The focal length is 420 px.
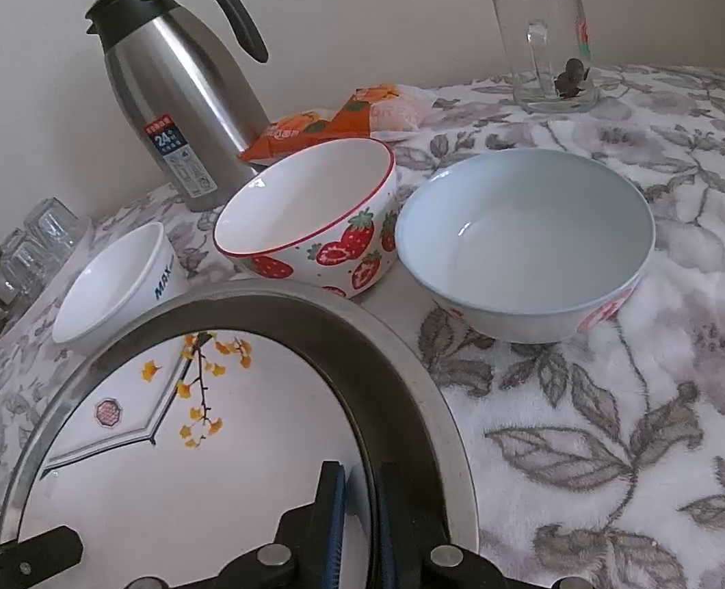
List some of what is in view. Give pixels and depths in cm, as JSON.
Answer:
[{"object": "round steel tray", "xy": [401, 406], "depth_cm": 12.0}, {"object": "strawberry bowl", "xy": [308, 217], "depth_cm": 29.2}, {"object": "pale blue bowl", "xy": [527, 237], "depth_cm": 20.0}, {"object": "holder", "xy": [21, 265], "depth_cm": 46.4}, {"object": "floral tablecloth", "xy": [691, 429], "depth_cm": 12.7}, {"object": "steel thermos jug", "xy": [185, 107], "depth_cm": 34.7}]

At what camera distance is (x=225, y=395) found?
17.1cm

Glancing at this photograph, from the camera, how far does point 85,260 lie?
517 mm

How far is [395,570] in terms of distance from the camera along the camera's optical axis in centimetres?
6.8

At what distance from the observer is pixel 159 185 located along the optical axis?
0.60 metres

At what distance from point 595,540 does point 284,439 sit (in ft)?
0.41

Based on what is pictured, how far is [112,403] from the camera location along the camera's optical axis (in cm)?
18.3

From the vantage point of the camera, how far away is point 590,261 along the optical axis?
0.18m

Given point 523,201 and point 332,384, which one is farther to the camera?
point 523,201

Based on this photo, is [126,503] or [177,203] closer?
[126,503]

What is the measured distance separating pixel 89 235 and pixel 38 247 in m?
0.09

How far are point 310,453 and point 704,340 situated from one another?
18.3cm

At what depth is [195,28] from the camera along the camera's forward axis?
0.33m

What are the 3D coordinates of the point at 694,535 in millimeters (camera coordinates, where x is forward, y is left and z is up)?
(99, -125, -82)

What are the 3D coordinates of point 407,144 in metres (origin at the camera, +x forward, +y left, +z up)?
(0.351, -0.039, 0.133)

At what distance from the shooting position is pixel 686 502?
0.11m

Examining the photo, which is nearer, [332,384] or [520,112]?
[332,384]

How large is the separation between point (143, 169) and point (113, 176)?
0.06m
